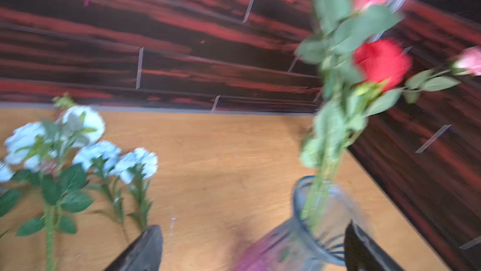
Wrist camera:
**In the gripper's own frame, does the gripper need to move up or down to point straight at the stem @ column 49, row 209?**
down

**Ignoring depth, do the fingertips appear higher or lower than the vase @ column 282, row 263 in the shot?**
higher

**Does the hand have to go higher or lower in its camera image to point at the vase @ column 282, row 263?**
down

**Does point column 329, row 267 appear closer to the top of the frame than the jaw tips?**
no

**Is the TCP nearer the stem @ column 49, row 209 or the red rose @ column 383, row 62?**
red rose

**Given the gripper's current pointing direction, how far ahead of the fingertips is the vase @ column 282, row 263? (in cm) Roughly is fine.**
9

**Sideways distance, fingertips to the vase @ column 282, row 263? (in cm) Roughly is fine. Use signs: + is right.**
4

